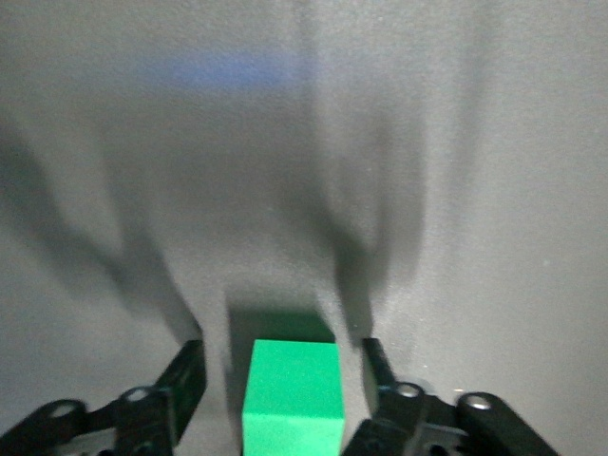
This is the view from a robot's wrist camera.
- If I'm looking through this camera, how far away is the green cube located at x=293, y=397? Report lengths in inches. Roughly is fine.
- The range from the camera to the green cube located at x=293, y=397 is 5 inches.
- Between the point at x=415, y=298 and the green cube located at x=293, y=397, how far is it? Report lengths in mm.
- Taking depth into account, the green cube located at x=293, y=397 and the point at x=415, y=298 are 61 millimetres apart.
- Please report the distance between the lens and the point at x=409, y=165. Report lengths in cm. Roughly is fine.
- Measured from the camera, the point at x=409, y=165 is 12 centimetres away.
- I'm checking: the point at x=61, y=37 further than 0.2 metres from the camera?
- no
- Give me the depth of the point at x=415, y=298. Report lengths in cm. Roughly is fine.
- The point at x=415, y=298 appears at a camera distance of 15 centimetres.
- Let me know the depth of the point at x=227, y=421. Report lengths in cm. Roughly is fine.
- In camera coordinates, the point at x=227, y=421 has a depth of 18 centimetres.
